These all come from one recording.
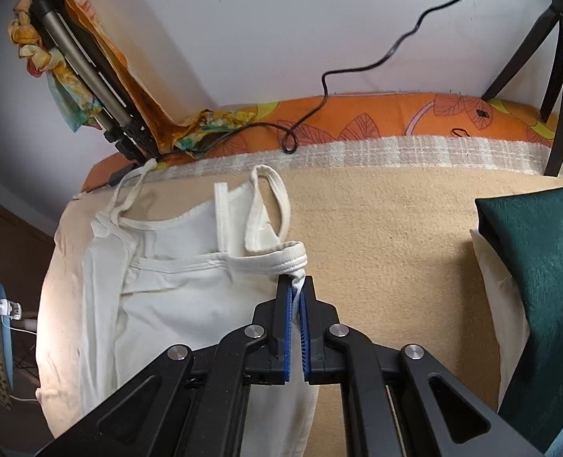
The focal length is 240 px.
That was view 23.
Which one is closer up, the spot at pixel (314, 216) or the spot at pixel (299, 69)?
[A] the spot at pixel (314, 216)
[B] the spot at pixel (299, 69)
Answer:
A
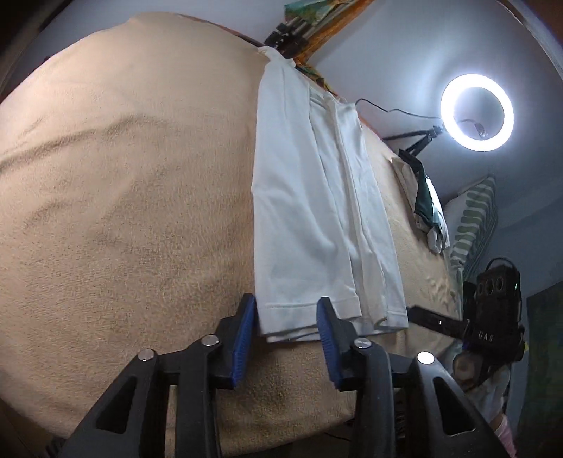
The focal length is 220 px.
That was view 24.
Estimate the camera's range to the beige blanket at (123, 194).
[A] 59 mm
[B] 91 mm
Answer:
B
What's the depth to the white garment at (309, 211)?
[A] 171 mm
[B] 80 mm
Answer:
A
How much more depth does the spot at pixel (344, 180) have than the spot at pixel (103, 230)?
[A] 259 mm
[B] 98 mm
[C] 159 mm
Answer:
C
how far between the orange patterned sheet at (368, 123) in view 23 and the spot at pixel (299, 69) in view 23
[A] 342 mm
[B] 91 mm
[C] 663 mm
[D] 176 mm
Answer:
B
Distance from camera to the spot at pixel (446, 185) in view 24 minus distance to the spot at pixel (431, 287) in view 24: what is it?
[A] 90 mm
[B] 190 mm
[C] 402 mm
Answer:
C
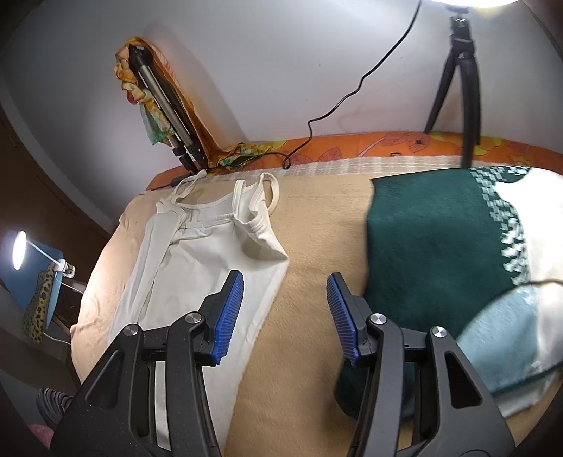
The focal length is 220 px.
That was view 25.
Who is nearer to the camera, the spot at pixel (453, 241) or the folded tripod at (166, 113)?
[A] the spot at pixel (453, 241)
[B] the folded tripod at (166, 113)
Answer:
A
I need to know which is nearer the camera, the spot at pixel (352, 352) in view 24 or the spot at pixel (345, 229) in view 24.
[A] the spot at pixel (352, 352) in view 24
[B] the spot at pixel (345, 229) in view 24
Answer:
A
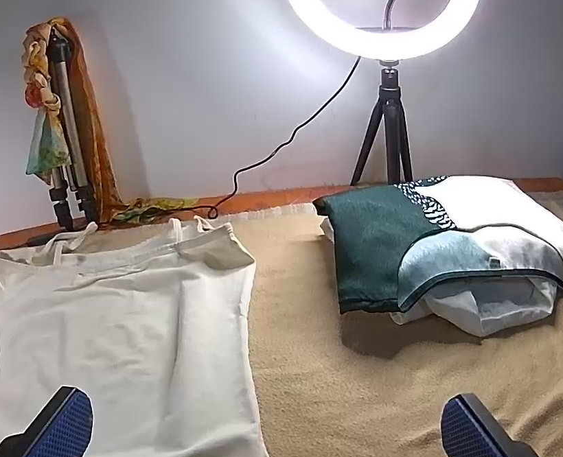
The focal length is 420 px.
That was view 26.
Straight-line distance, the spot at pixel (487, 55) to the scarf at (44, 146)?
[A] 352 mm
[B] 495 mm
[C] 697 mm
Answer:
C
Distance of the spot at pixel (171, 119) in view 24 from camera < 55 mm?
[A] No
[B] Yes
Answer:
A
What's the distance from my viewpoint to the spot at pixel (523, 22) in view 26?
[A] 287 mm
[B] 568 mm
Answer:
B
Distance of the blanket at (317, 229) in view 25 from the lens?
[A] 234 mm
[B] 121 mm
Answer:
A
